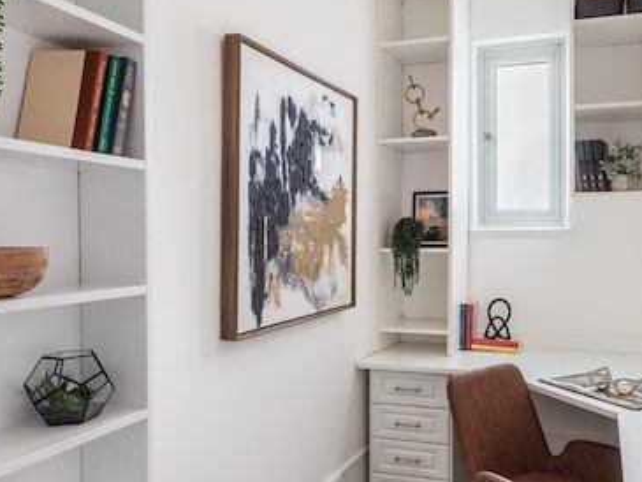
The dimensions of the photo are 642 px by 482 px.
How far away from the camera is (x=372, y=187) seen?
3.02 meters

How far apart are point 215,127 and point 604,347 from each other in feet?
7.36

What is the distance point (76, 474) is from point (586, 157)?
8.18ft

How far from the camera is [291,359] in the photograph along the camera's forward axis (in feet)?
7.58

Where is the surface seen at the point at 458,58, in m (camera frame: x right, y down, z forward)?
(0.70, -0.92, 3.00)

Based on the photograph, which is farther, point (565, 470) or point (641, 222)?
point (641, 222)

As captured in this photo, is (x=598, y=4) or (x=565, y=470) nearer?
(x=565, y=470)

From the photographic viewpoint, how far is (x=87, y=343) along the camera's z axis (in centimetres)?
142

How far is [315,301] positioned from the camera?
2399 millimetres

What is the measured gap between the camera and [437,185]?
10.8 ft

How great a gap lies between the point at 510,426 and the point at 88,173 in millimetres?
1771

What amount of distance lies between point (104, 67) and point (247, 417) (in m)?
1.22

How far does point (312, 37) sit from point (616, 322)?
2.03m

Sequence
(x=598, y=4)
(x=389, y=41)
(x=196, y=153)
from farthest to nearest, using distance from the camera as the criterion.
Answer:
(x=389, y=41) > (x=598, y=4) > (x=196, y=153)

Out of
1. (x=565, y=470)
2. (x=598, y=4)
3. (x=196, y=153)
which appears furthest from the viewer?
(x=598, y=4)

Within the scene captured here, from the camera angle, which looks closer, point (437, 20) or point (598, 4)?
point (598, 4)

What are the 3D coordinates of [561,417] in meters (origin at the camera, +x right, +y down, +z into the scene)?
(1.26, 0.93, 3.03)

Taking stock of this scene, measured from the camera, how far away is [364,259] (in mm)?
2952

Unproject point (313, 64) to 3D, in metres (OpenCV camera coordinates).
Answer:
(-0.02, -0.72, 2.48)

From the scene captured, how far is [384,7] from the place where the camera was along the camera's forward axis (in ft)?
10.3

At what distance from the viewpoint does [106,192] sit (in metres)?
1.39

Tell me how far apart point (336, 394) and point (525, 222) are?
1426 mm

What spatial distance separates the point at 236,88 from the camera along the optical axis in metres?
1.92
